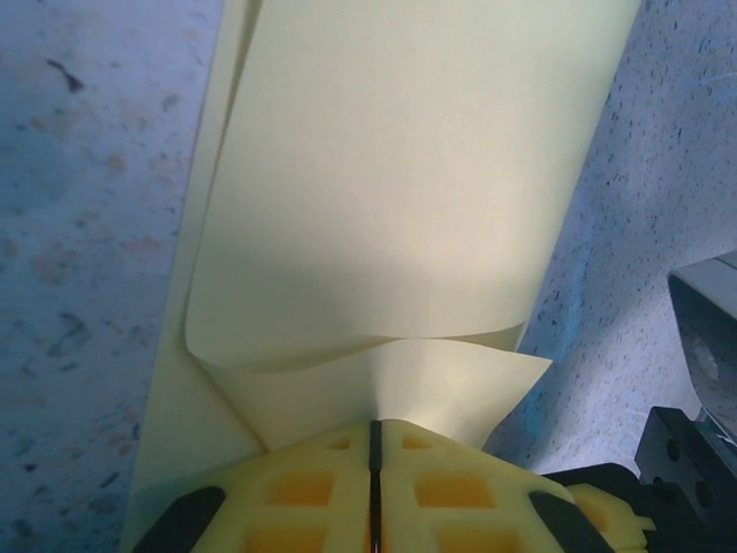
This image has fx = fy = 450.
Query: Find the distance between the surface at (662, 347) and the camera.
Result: Roughly 10.9 in
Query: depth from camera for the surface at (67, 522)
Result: Roughly 2.2 in
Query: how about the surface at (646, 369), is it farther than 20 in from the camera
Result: No
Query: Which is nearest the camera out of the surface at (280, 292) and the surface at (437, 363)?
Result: The surface at (280, 292)
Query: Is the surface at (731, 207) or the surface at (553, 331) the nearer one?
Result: The surface at (553, 331)
